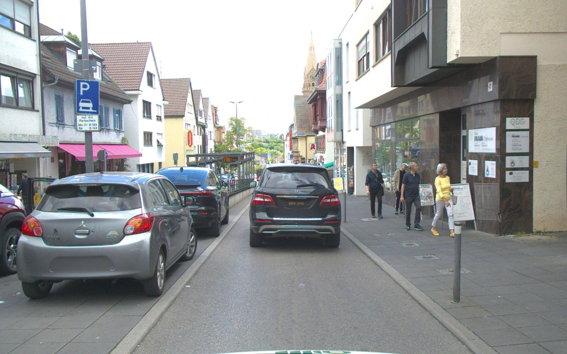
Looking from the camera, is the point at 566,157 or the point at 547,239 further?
the point at 566,157

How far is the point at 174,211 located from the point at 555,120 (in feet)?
27.9

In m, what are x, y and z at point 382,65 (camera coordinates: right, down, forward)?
(3.47, -3.81, 17.48)

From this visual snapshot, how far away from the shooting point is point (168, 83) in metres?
65.3

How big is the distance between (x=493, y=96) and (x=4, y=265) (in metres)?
9.77

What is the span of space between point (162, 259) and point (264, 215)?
3442 mm

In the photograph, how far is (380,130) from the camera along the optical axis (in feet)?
71.3

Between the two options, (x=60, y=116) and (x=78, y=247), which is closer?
(x=78, y=247)

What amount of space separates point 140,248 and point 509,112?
8224 mm

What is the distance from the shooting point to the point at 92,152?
28590mm

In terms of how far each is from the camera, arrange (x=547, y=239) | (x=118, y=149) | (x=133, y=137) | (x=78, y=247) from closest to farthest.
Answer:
(x=78, y=247), (x=547, y=239), (x=118, y=149), (x=133, y=137)

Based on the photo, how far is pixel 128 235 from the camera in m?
5.50

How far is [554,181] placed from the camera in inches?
406

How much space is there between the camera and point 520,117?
33.6 ft

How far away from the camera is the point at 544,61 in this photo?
1018 cm

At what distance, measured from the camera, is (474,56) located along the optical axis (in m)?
10.1

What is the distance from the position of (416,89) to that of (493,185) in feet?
18.0

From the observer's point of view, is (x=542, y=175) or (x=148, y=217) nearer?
(x=148, y=217)

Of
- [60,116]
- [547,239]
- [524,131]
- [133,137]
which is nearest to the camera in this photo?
[547,239]

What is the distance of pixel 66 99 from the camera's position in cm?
2770

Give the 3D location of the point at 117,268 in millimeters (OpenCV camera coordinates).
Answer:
(-1939, 1021, 5409)

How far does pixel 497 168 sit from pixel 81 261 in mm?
8679

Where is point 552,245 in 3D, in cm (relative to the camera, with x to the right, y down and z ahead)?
(479, 123, 862)
